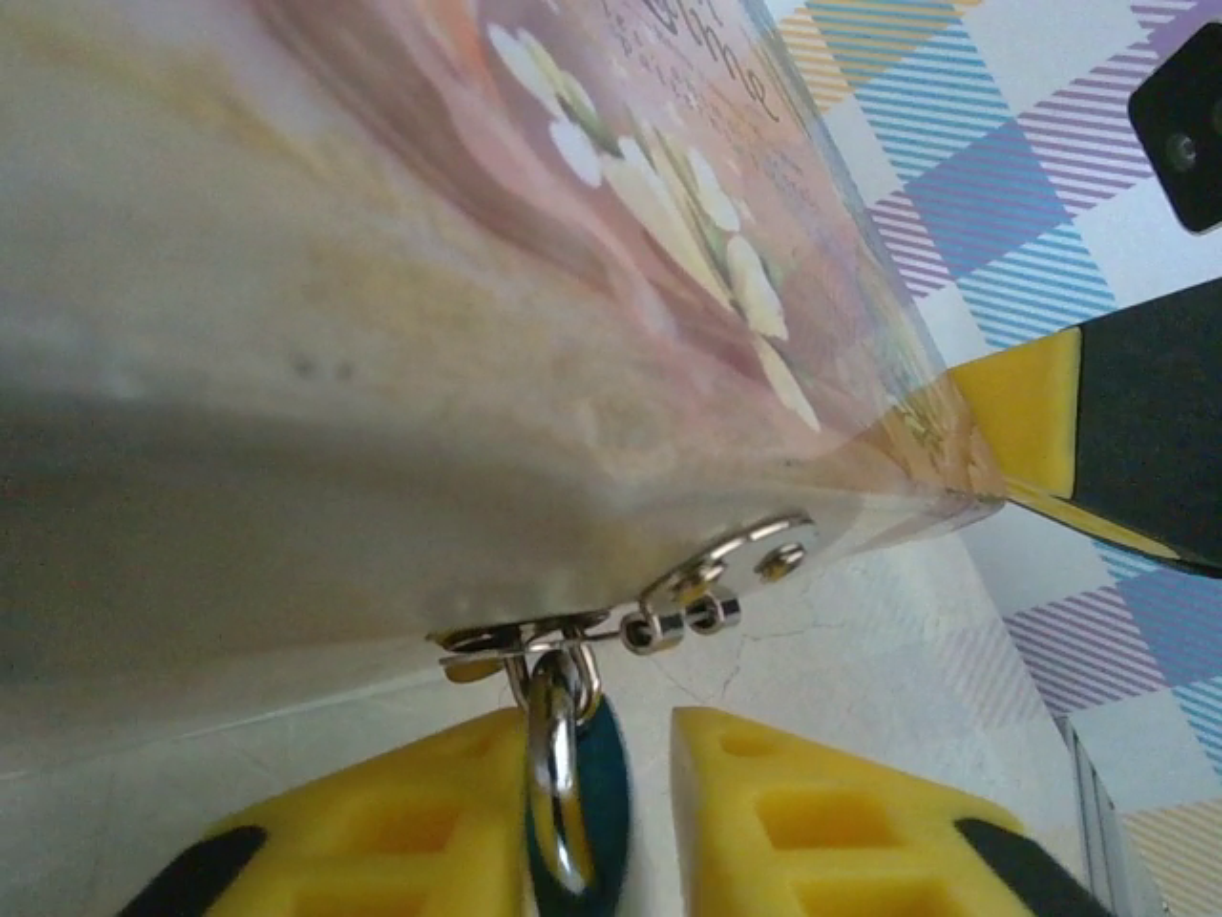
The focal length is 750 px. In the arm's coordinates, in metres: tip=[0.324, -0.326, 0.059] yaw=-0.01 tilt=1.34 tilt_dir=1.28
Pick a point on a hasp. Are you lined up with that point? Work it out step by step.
Hasp: at (669, 604)
Going straight down, the gripper lands at: (606, 744)
Offset right in the image ≈ -0.018 m, ignoring height (the point only appears right of the landing spot because of the viewpoint)
Offset up in the image ≈ 0.002 m
Image right, in the arm's axes = (cos(yaw), sin(yaw)) = (cos(-0.01), sin(-0.01)) = (1.000, -0.010)
Image up, in the arm's axes = (-sin(yaw), cos(yaw)) = (0.010, 1.000)
Move = offset right × image right + offset up × image up = -0.018 × (1.000, -0.010) + 0.002 × (0.010, 1.000) = (-0.018, 0.002) m
New position = tip + move = (0.324, -0.326) + (-0.018, 0.002) = (0.306, -0.324) m
Length of the move = √((-0.018)² + 0.002²) = 0.018 m
Lined up (within 0.02 m)? 0.018 < 0.02, so yes
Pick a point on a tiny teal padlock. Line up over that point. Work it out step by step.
Tiny teal padlock: at (598, 812)
Going straight down, the gripper lands at: (606, 744)
Offset right in the image ≈ -0.003 m
Offset up in the image ≈ -0.009 m
Image right, in the arm's axes = (cos(yaw), sin(yaw)) = (cos(-0.01), sin(-0.01)) = (1.000, -0.010)
Image up, in the arm's axes = (-sin(yaw), cos(yaw)) = (0.010, 1.000)
Move = offset right × image right + offset up × image up = -0.003 × (1.000, -0.010) + (-0.009) × (0.010, 1.000) = (-0.003, -0.009) m
New position = tip + move = (0.324, -0.326) + (-0.003, -0.009) = (0.321, -0.335) m
Length of the move = √((-0.003)² + (-0.009)²) = 0.009 m
Lined up before the move (within 0.02 m)? 0.009 < 0.02, so yes
